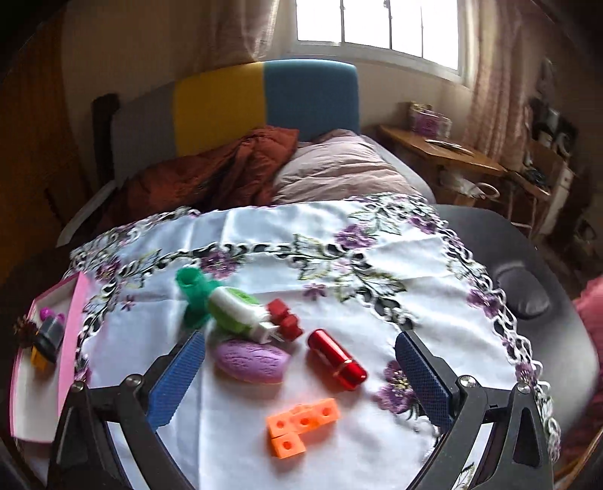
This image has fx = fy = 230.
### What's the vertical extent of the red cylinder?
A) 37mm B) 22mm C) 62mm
B) 22mm

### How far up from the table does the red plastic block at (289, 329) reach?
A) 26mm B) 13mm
A) 26mm

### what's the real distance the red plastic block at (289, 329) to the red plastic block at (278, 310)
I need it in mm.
22mm.

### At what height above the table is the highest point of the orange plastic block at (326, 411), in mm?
21mm.

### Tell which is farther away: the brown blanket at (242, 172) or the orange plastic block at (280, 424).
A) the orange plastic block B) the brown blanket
B) the brown blanket

